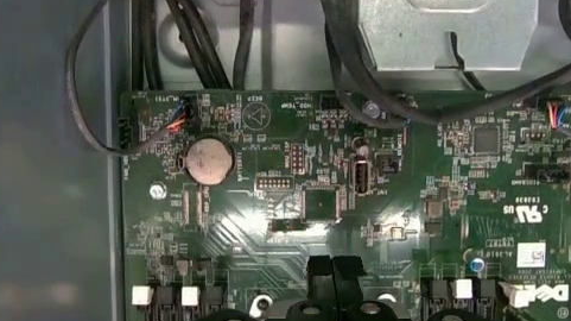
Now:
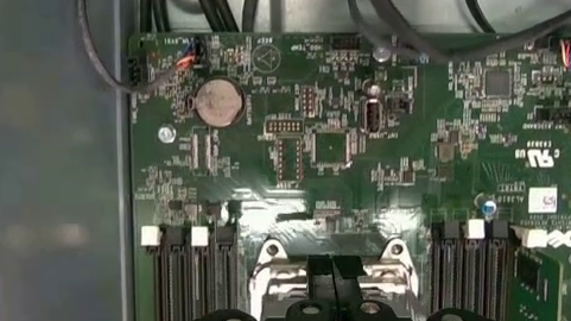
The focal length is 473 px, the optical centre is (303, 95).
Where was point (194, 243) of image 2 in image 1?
[184, 302]
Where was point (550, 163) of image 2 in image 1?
[538, 219]
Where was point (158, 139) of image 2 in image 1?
[149, 196]
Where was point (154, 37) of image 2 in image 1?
[146, 95]
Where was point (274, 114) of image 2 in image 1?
[264, 171]
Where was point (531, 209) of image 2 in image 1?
[519, 264]
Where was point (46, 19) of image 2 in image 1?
[35, 102]
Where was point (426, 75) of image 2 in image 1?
[415, 133]
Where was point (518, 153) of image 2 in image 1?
[506, 209]
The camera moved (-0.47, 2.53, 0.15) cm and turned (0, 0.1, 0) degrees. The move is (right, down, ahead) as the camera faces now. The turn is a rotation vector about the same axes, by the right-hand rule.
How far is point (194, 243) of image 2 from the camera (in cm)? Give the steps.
Match in image 1: (184, 302)
Lens distortion: small
Corrected for the turn = (184, 302) rotated by (0, -0.1, 0) degrees = (183, 302)
Parallax in y = 302 − 243 = 59 px
Pixels from centre = 302 − 95 = 207 px
Depth = (focal length × move down − pixels from centre × move ahead) ÷ parallax = (473 × 2.53 − 207 × 0.15) ÷ 59 = (1196.69 − 31.05) ÷ 59 = 1165.64 ÷ 59 = 19.8 cm
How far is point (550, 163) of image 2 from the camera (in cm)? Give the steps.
Match in image 1: (538, 219)
Lens distortion: small
Corrected for the turn = (538, 219) rotated by (0, -0.1, 0) degrees = (537, 219)
Parallax in y = 219 − 163 = 56 px
Pixels from centre = 219 − 95 = 124 px
Depth = (focal length × move down − pixels from centre × move ahead) ÷ parallax = (473 × 2.53 − 124 × 0.15) ÷ 56 = (1196.69 − 18.6) ÷ 56 = 1178.09 ÷ 56 = 21.0 cm
